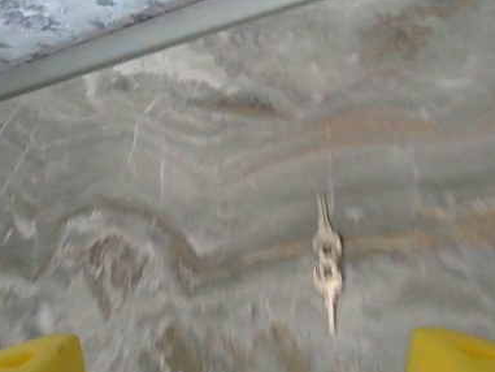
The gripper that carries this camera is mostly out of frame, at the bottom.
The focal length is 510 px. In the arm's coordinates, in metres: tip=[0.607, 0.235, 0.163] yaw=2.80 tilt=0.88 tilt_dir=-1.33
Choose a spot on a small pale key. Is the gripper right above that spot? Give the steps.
Small pale key: pixel (326, 264)
Going straight down, the gripper lands at: (436, 320)
Error right in the image ≈ -0.046 m
Error up in the image ≈ 0.025 m
Image right, in the arm's axes = (cos(yaw), sin(yaw)) = (cos(2.80), sin(2.80)) = (-0.942, 0.335)
Image up, in the arm's axes = (-sin(yaw), cos(yaw)) = (-0.335, -0.942)
Move = error right × image right + error up × image up = -0.046 × (-0.942, 0.335) + 0.025 × (-0.335, -0.942) = (0.035, -0.039) m
New position = tip + move = (0.607, 0.235) + (0.035, -0.039) = (0.642, 0.196) m
Distance to move = √(0.035² + (-0.039)²) = 0.052 m
Lined up (within 0.02 m)? 0.052 ≥ 0.02, so no
